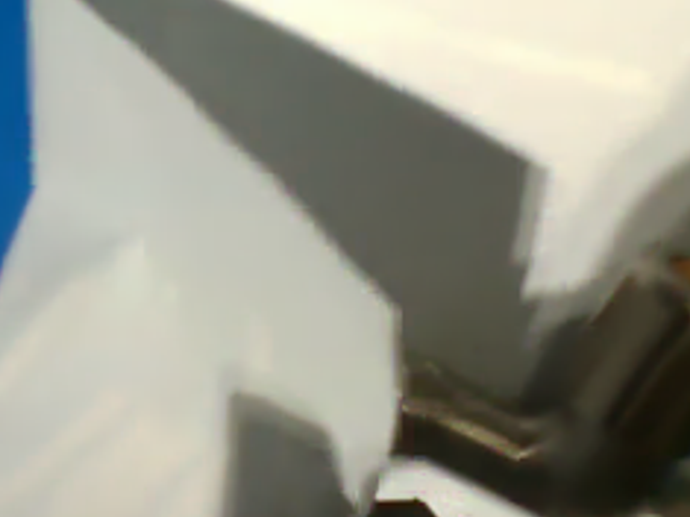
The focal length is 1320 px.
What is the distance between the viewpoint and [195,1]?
252 mm

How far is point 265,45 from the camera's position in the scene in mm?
254

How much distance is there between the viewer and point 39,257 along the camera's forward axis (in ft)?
0.907

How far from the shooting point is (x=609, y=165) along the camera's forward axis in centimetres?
25.5

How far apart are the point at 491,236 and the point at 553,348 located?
26mm

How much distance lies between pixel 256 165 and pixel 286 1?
0.033 m

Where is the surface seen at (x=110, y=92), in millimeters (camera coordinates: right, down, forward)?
(-47, -33, 261)

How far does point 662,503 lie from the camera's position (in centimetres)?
25.9

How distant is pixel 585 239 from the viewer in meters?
0.260

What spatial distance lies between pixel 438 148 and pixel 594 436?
0.197 ft

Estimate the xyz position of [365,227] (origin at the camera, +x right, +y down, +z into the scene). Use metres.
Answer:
(0.004, -0.006, 0.264)

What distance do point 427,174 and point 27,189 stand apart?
0.083 m

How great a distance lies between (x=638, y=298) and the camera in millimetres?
248

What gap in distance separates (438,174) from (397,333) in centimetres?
3.2

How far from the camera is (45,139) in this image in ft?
0.876

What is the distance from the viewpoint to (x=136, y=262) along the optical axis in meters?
0.271

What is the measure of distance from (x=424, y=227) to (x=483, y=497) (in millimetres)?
53

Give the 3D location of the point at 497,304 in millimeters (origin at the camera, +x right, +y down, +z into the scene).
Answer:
(29, 9, 266)
